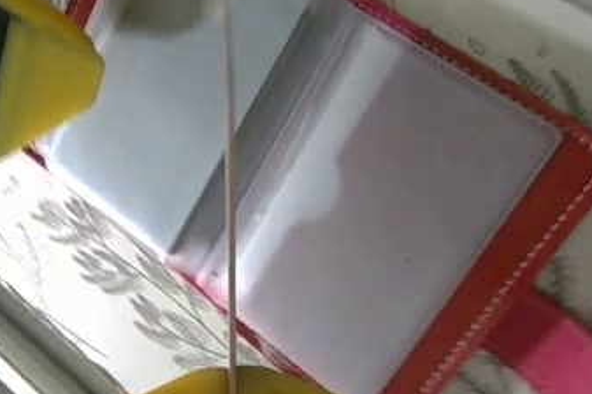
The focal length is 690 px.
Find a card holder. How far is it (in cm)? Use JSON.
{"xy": [411, 189], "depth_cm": 17.8}
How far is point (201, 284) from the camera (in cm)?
21.2
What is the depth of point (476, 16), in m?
0.174
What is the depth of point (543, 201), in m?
0.164
